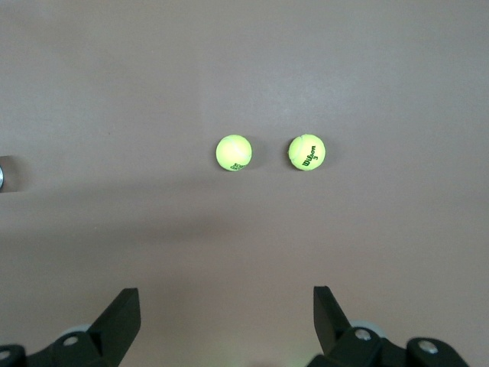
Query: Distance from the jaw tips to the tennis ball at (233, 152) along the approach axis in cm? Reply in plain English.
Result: That'd be 38.2 cm.
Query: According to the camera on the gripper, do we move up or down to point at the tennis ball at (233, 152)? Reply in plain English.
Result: Head up to aim at the tennis ball at (233, 152).
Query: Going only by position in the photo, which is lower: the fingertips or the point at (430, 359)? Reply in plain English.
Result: The point at (430, 359) is lower in the photo.
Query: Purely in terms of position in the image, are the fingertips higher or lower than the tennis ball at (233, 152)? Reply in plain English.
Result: In the image, the fingertips appear lower than the tennis ball at (233, 152).
